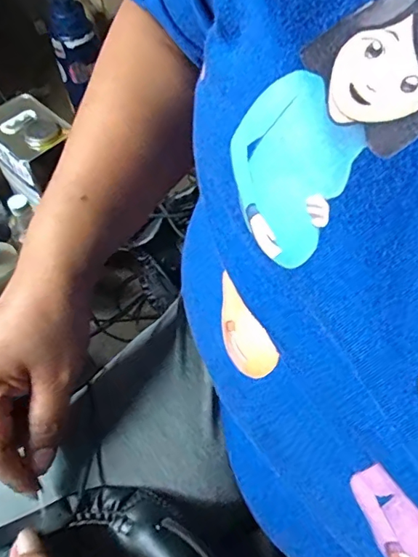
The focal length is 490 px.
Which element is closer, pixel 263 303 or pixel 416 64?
pixel 416 64

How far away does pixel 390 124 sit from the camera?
0.139 meters

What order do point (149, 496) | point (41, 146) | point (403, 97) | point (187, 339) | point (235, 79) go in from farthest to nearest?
point (41, 146) → point (187, 339) → point (149, 496) → point (235, 79) → point (403, 97)

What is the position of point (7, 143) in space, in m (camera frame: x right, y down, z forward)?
(-0.335, -0.224, 0.806)

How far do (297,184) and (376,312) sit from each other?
4.5 cm

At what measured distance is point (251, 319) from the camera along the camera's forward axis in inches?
8.27

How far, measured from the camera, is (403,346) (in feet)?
0.451

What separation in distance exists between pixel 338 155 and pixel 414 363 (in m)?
0.063

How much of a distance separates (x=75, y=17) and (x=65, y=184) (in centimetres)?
80.8

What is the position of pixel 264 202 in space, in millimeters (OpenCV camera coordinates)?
(18, -25, 162)

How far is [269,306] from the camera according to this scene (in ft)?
0.586

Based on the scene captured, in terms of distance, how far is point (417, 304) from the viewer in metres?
0.134

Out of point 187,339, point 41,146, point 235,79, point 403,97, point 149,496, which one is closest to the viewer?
point 403,97

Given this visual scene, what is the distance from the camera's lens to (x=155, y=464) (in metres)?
0.297

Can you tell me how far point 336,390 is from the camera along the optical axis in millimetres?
165

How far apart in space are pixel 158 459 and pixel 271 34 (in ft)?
0.800

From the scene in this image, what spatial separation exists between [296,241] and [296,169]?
2.2cm

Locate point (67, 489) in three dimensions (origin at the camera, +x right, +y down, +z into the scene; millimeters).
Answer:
(-86, 129, 291)

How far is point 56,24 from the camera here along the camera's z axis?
930 millimetres

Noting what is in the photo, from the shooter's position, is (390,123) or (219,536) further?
(219,536)

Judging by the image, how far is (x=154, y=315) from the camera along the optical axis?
2.829 ft

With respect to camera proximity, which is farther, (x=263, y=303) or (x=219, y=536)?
(x=219, y=536)
